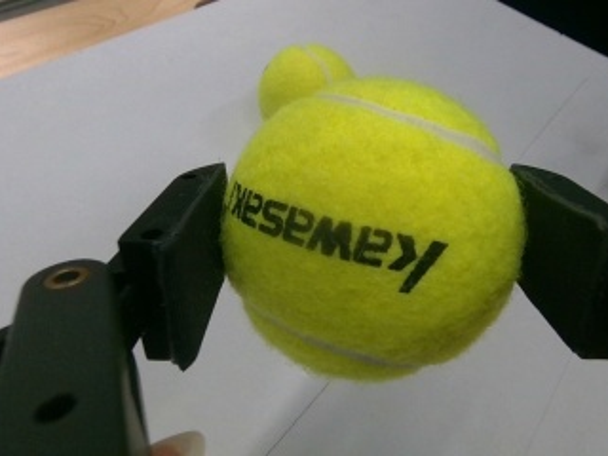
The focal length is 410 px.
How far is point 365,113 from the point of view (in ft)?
0.276

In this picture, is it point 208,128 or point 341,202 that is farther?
point 208,128

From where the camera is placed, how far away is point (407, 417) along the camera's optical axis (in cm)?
19.4

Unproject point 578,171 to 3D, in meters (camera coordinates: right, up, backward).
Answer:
(0.217, 0.044, -0.307)

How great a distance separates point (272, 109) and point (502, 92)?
8.96 inches

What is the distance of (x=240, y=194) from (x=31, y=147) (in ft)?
0.782

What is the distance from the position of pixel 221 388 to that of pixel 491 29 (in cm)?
42.7

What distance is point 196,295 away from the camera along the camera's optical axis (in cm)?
8.8

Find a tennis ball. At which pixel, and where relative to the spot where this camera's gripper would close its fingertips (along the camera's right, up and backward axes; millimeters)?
(369, 228), offset (-2, -5, 28)

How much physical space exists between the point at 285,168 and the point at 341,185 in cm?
1.3

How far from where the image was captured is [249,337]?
0.210 m

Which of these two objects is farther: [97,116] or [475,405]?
[97,116]

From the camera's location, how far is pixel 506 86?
1.182 ft

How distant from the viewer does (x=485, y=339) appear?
0.723 ft

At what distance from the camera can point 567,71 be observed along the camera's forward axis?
0.384 meters

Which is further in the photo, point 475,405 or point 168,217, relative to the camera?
point 475,405

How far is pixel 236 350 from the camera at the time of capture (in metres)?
0.206

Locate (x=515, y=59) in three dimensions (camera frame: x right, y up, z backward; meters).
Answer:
(0.208, 0.165, -0.387)
